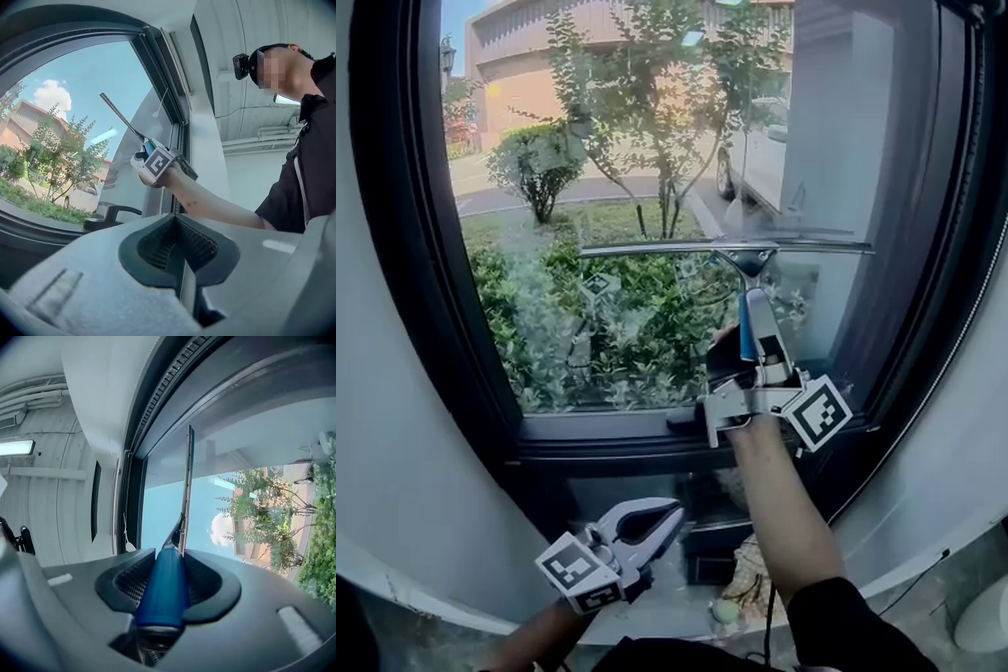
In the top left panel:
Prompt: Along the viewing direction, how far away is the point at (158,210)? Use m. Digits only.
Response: 0.48

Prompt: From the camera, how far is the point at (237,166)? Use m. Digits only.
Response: 1.97

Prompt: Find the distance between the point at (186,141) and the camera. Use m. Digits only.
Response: 0.68

